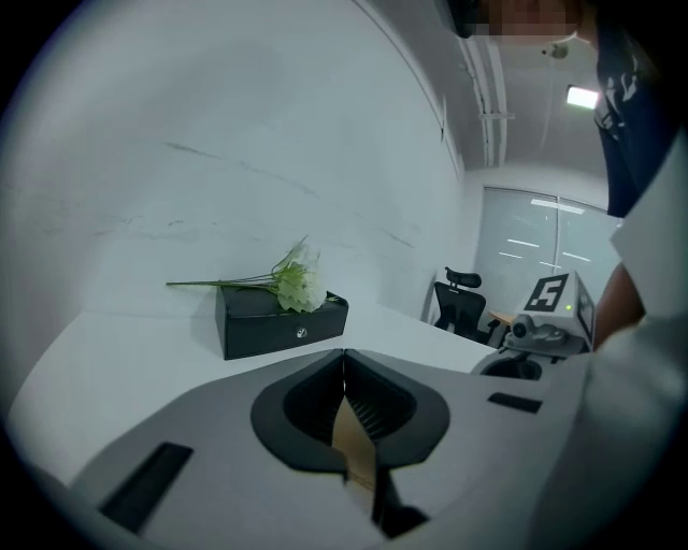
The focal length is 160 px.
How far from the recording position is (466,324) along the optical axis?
1.275 m

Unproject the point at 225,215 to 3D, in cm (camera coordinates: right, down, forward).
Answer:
(-21.7, -10.5, 25.5)

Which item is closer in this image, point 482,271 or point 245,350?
point 245,350

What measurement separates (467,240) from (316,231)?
2269mm

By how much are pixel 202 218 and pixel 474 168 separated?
9.769ft

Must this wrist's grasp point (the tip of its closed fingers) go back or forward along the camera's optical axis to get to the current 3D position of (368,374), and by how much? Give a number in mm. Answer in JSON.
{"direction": "back", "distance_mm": 31}

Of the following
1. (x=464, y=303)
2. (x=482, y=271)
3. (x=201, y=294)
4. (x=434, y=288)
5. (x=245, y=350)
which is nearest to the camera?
(x=245, y=350)

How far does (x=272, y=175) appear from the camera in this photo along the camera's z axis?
11.59 inches

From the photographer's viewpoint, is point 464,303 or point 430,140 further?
point 464,303

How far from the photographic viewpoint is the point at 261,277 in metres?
0.332

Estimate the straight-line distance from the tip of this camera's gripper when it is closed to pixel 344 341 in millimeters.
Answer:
242

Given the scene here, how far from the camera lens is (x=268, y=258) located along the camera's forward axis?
33.6 cm

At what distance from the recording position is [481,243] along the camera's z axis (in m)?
1.754

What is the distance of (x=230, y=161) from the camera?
0.231 m

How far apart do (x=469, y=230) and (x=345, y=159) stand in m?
2.214

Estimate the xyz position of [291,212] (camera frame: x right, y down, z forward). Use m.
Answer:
(-0.114, -0.136, 0.348)

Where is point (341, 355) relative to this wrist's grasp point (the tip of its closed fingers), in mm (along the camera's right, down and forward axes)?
(-8, 1, -10)

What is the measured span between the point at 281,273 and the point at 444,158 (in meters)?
1.537

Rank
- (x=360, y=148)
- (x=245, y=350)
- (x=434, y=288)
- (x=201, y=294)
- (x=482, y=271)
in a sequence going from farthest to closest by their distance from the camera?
(x=482, y=271) > (x=434, y=288) > (x=360, y=148) > (x=201, y=294) > (x=245, y=350)

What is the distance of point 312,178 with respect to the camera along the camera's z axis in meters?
0.359

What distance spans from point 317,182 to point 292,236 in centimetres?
15.2

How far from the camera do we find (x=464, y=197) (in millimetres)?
1832

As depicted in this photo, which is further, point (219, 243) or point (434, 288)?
point (434, 288)

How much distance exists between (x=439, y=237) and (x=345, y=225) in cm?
111.1

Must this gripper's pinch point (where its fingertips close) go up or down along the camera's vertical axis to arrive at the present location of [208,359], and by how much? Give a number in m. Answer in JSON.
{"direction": "down", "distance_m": 0.071}

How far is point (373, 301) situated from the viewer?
0.693 metres

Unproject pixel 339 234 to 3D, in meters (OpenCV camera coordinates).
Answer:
(-0.008, -0.109, 0.463)
